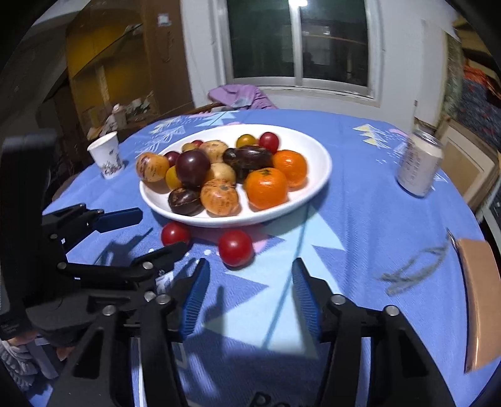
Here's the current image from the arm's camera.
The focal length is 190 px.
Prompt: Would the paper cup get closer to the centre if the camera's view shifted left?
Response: Yes.

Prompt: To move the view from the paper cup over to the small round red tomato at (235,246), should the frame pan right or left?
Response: Right.

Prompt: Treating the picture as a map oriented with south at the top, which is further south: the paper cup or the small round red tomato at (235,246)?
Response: The paper cup.

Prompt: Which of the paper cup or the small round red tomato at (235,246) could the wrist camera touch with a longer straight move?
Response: The paper cup.

